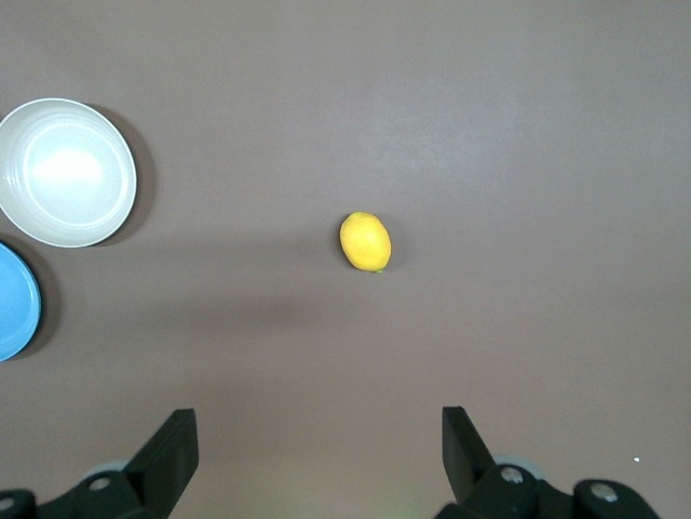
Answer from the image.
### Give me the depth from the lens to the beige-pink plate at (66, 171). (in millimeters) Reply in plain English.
Measured from the camera, the beige-pink plate at (66, 171) is 577 mm away.

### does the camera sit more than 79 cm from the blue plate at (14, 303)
no

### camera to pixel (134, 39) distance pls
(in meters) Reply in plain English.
The estimated depth of pixel (134, 39) from the camera is 0.549 m.

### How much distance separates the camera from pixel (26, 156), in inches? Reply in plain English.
Along the camera's viewing axis, pixel (26, 156) is 22.5 in out.

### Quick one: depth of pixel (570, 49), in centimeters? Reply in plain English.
From the lens, pixel (570, 49) is about 54.6 cm away.

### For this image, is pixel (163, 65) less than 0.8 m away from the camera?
yes

